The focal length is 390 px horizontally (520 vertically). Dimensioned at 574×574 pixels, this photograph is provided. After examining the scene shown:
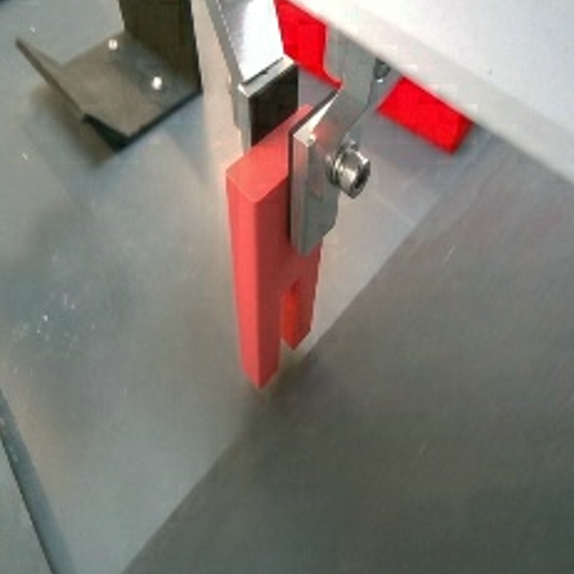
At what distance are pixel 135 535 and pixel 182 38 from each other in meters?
0.279

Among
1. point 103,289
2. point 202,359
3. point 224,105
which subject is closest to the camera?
point 202,359

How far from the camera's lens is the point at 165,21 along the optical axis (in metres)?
0.323

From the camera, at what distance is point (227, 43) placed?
0.411 ft

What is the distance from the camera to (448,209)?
0.245 m

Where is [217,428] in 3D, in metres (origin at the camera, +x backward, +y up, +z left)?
(-0.205, -0.056, 0.037)

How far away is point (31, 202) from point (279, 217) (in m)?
0.239

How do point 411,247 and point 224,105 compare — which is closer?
point 411,247

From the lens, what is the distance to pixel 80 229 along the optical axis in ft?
0.883

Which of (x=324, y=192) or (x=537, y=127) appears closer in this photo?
(x=537, y=127)

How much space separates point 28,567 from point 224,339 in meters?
0.121

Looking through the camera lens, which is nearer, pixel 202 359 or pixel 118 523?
pixel 118 523

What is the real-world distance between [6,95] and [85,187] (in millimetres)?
144

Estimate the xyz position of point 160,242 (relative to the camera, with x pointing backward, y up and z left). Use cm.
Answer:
(-26.4, 2.3, 8.7)

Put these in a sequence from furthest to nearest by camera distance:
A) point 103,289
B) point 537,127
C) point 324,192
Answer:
point 103,289
point 324,192
point 537,127

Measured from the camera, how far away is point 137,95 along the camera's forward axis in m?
0.332

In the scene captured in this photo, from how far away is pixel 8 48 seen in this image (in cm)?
38.5

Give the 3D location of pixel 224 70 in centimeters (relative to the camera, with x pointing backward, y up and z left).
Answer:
(-36.0, 15.3, 5.8)

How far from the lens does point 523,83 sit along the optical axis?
62 mm

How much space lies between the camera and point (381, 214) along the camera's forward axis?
0.275 meters

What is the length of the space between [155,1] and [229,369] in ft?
0.826

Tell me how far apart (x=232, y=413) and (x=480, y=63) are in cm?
17.5

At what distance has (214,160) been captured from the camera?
30.2 centimetres
